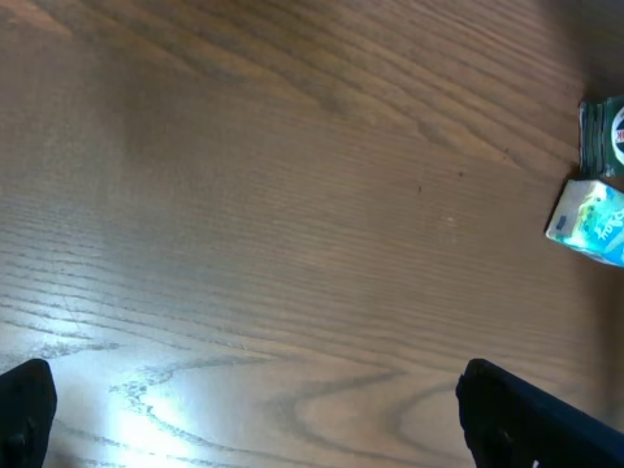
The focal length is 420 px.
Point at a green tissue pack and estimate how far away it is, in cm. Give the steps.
Pixel: (601, 221)
Edge pixels: (585, 253), (614, 190)
Span in pixels = √((614 − 585)² + (253 − 190)²) = 69 px
Actual span ≈ 5.7 cm
Distance from the camera = focal length × actual span ÷ span in pixels = 420 × 5.7 ÷ 69 = 34.7 cm
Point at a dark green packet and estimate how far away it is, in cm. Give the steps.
Pixel: (620, 122)
Edge pixels: (622, 96), (622, 174)
Span in pixels = 174 − 96 = 78 px
Actual span ≈ 6.3 cm
Distance from the camera = focal length × actual span ÷ span in pixels = 420 × 6.3 ÷ 78 = 33.9 cm
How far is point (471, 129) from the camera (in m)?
0.327
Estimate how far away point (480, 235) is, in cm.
34.4
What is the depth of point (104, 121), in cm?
25.6
